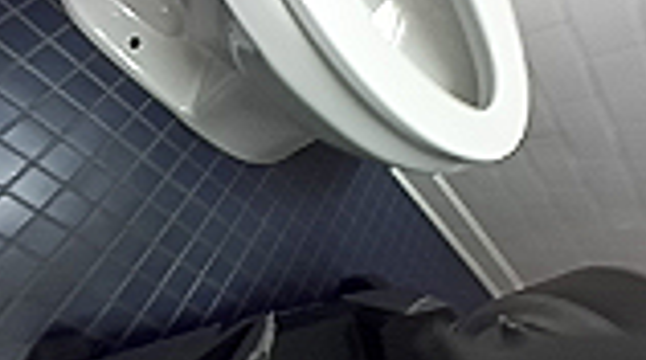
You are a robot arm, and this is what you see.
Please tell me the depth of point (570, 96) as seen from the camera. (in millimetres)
702 mm
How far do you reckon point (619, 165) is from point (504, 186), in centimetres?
24.8 cm
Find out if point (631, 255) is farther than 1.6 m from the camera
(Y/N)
N
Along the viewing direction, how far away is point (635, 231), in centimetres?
88.4 cm
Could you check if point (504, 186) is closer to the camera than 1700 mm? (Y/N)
Y
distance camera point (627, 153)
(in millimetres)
738 mm
